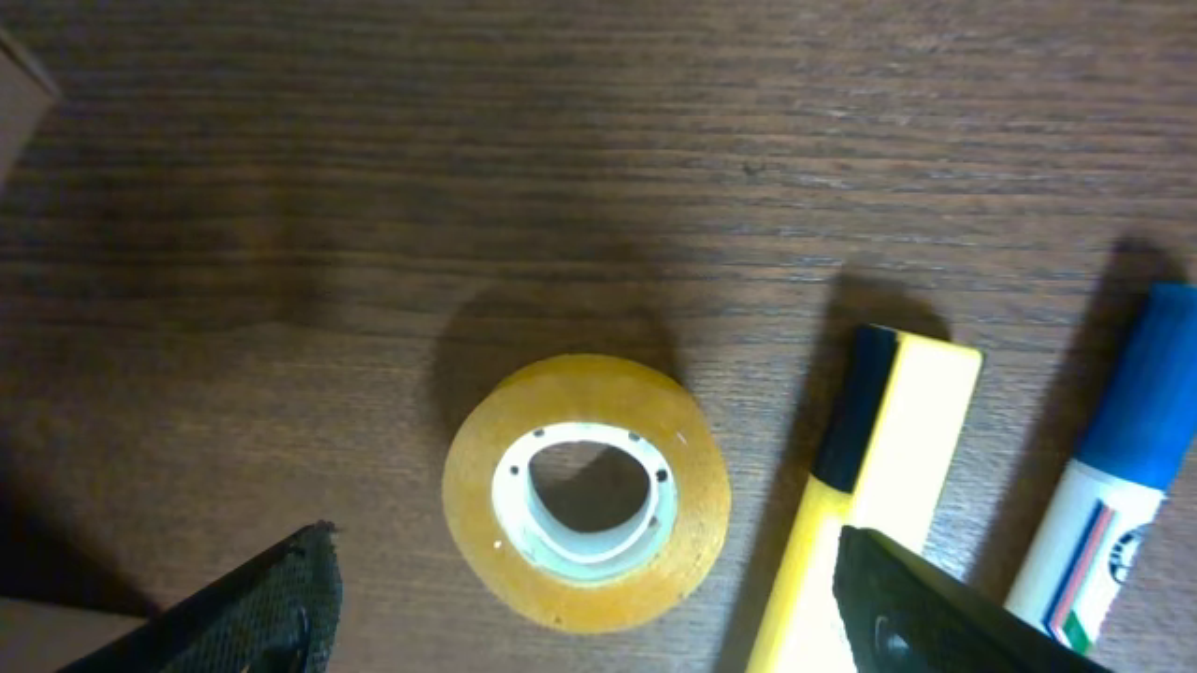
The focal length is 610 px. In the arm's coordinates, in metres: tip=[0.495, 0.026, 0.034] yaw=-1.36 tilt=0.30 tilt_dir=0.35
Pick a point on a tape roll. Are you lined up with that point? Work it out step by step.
Tape roll: pixel (588, 582)
Spot straight below the gripper: (601, 465)
Error right in the picture ~ -0.002 m
Error up in the picture ~ -0.019 m
Picture right, in the arm's axes = (cos(yaw), sin(yaw)) = (cos(-1.36), sin(-1.36)) = (0.209, -0.978)
Picture up, in the arm's axes = (-sin(yaw), cos(yaw)) = (0.978, 0.209)
Move = error right * picture right + error up * picture up = -0.002 * (0.209, -0.978) + (-0.019) * (0.978, 0.209) = (-0.019, -0.002) m
Goal = tip + move = (0.495, 0.026) + (-0.019, -0.002) = (0.476, 0.024) m
Length of the move = sqrt((-0.019)**2 + (-0.002)**2) = 0.019 m
Lined up (within 0.02 m)? 0.019 < 0.02, so yes
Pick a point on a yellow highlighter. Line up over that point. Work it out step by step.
Yellow highlighter: pixel (879, 470)
Spot straight below the gripper: (601, 465)
Error right in the picture ~ 0.054 m
Error up in the picture ~ 0.006 m
Picture right, in the arm's axes = (cos(yaw), sin(yaw)) = (cos(-1.36), sin(-1.36)) = (0.209, -0.978)
Picture up, in the arm's axes = (-sin(yaw), cos(yaw)) = (0.978, 0.209)
Move = error right * picture right + error up * picture up = 0.054 * (0.209, -0.978) + 0.006 * (0.978, 0.209) = (0.017, -0.052) m
Goal = tip + move = (0.495, 0.026) + (0.017, -0.052) = (0.512, -0.026) m
Length of the move = sqrt(0.017**2 + (-0.052)**2) = 0.055 m
Lined up to begin with (within 0.02 m)? 0.055 >= 0.02, so no
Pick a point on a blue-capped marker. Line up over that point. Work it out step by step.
Blue-capped marker: pixel (1124, 466)
Spot straight below the gripper: (601, 465)
Error right in the picture ~ 0.102 m
Error up in the picture ~ 0.007 m
Picture right, in the arm's axes = (cos(yaw), sin(yaw)) = (cos(-1.36), sin(-1.36)) = (0.209, -0.978)
Picture up, in the arm's axes = (-sin(yaw), cos(yaw)) = (0.978, 0.209)
Move = error right * picture right + error up * picture up = 0.102 * (0.209, -0.978) + 0.007 * (0.978, 0.209) = (0.028, -0.098) m
Goal = tip + move = (0.495, 0.026) + (0.028, -0.098) = (0.523, -0.072) m
Length of the move = sqrt(0.028**2 + (-0.098)**2) = 0.102 m
Lined up to begin with (within 0.02 m)? 0.102 >= 0.02, so no
